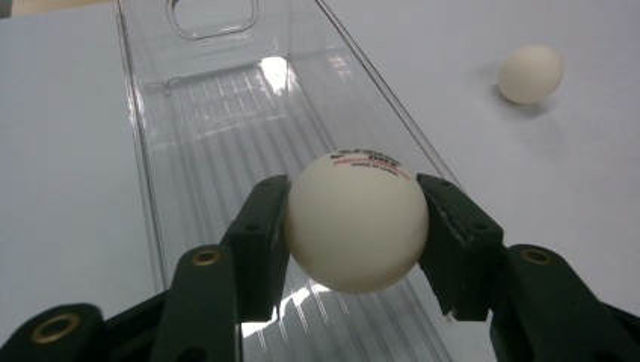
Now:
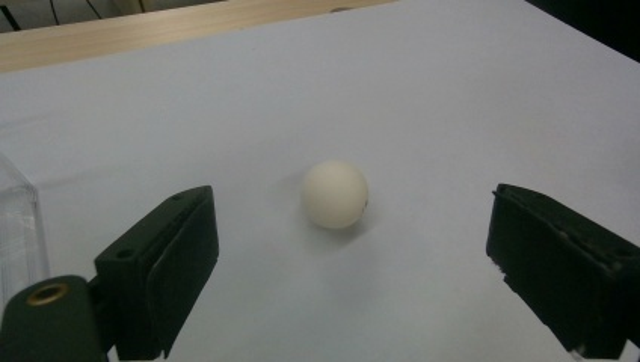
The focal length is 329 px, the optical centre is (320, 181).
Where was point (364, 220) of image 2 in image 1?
[545, 105]
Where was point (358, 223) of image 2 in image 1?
[538, 107]
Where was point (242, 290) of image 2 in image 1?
[455, 139]
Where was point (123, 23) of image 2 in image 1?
out of view
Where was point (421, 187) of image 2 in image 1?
[590, 87]
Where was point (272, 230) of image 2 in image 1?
[469, 104]
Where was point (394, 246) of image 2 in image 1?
[572, 125]
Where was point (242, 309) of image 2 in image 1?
[458, 150]
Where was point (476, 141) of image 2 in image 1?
out of view
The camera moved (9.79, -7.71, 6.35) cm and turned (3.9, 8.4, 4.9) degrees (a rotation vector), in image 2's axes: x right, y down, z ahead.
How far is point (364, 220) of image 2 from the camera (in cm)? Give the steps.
In image 1: (545, 105)
Lens distortion: small
With the camera's turn undone = (545, 105) rotated by (-3.9, -8.4, -4.9) degrees = (472, 118)
Disparity in x = 472 - 364 = 108 px
Pixels from centre = 472 - 320 = 152 px
Depth = (focal length * move right - pixels from centre * move ahead) / disparity = (329 * 9.79 - 152 * 6.35) / 108 = (3220.91 - 965.2) / 108 = 2255.71 / 108 = 20.9 cm
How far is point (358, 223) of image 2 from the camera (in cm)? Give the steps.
In image 1: (538, 107)
Lens distortion: small
With the camera's turn undone = (538, 107) rotated by (-3.9, -8.4, -4.9) degrees = (467, 120)
Disparity in x = 467 - 358 = 109 px
Pixels from centre = 467 - 320 = 147 px
Depth = (focal length * move right - pixels from centre * move ahead) / disparity = (329 * 9.79 - 147 * 6.35) / 109 = (3220.91 - 933.45) / 109 = 2287.46 / 109 = 21.0 cm
